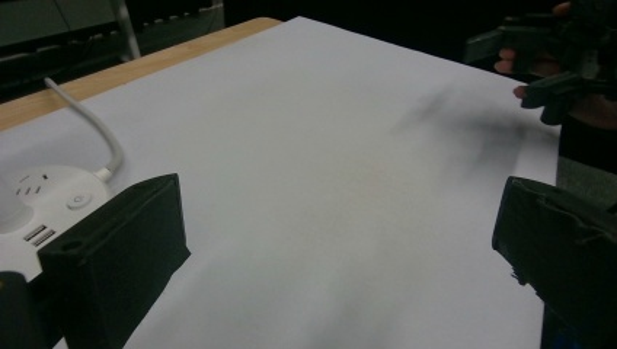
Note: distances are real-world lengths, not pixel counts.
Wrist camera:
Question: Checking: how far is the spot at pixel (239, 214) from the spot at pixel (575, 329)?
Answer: 23.7 centimetres.

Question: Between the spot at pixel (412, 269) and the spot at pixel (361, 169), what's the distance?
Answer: 11.7 centimetres.

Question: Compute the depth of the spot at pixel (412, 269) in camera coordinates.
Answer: 24.7 centimetres.

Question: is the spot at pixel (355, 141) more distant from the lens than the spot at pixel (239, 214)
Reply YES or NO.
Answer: YES.

